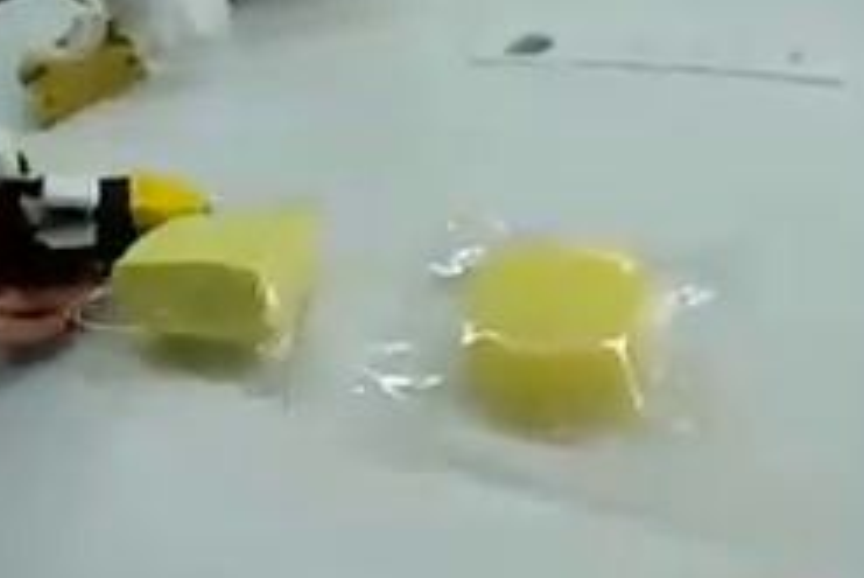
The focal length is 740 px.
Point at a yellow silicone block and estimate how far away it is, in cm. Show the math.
Pixel: (550, 313)
Edges: (554, 246), (554, 432)
Apparent span = 432 − 246 = 186 px
Real span ≈ 7.8 cm
Depth = focal length × real span ÷ apparent span = 740 × 7.8 ÷ 186 = 31.0 cm
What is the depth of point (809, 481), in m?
0.236
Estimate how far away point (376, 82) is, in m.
0.585
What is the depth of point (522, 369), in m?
0.285
